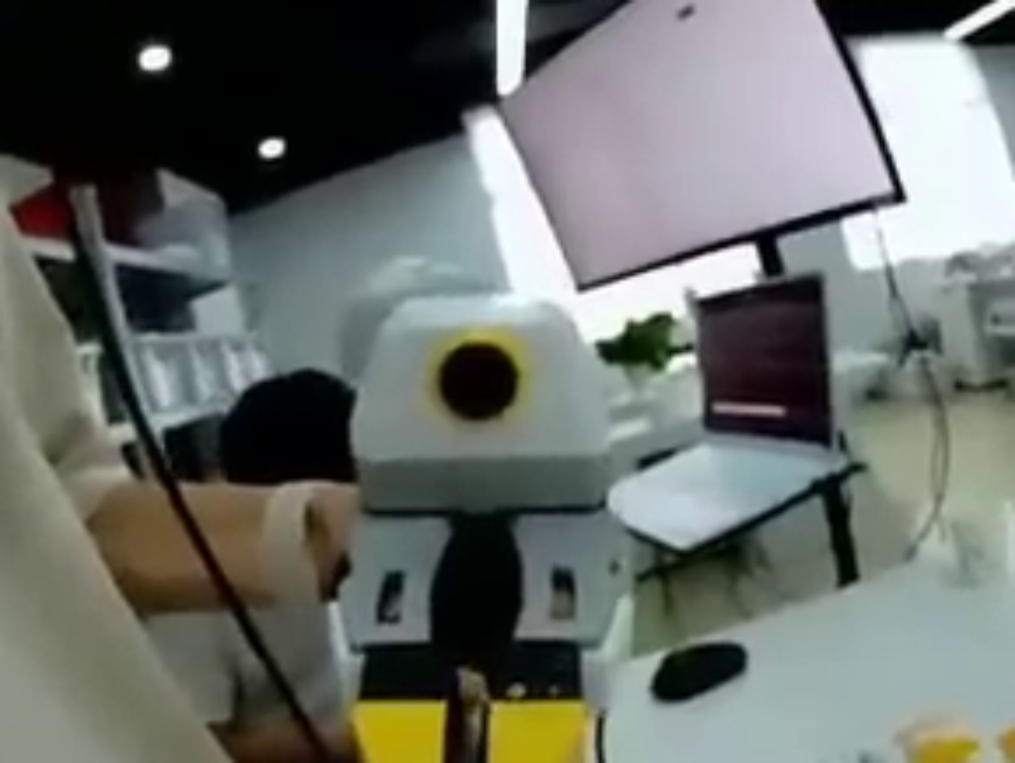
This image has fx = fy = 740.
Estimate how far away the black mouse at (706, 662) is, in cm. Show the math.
Real span ~ 10.0 cm
Edge pixels: (652, 690), (740, 646)
Span in pixels = sqrt((740 - 652)**2 + (690 - 646)**2) = 98 px
Distance from the camera = focal length * real span / span in pixels = 740 * 10.0 / 98 = 75.5 cm
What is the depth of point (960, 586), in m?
0.721
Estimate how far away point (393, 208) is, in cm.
452.1
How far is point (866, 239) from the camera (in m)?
4.762
